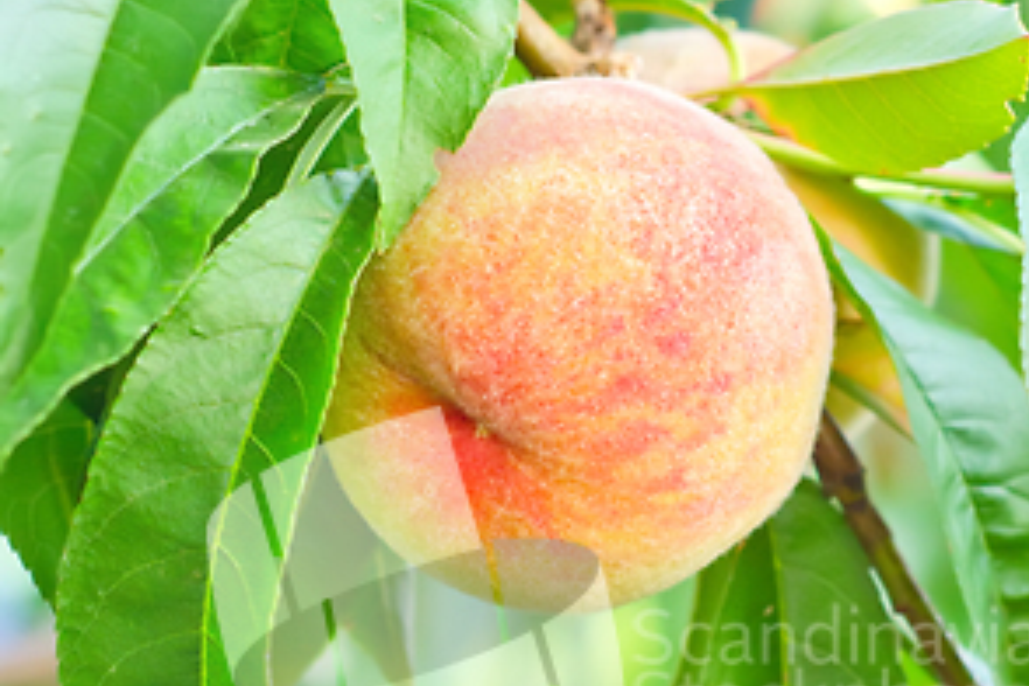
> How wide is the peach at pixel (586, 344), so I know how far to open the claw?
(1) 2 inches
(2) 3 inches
2
